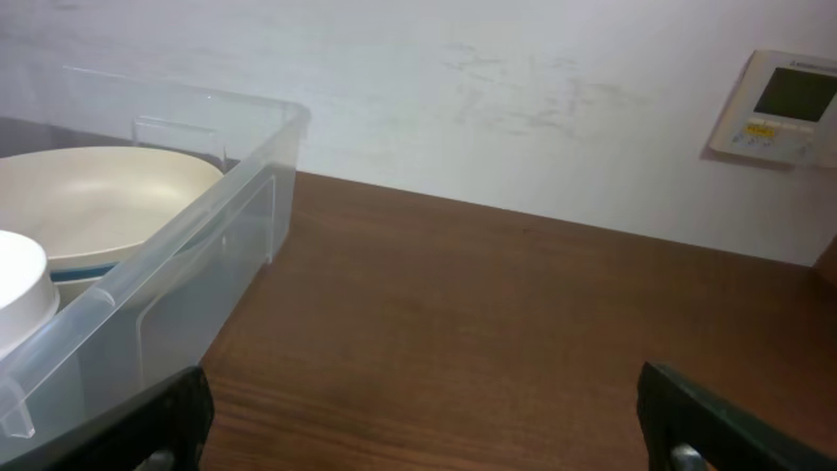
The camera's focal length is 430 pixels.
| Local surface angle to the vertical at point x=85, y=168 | 33 degrees |
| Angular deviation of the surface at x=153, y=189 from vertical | 31 degrees |
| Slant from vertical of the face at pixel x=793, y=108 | 1 degree |
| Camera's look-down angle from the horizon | 29 degrees |
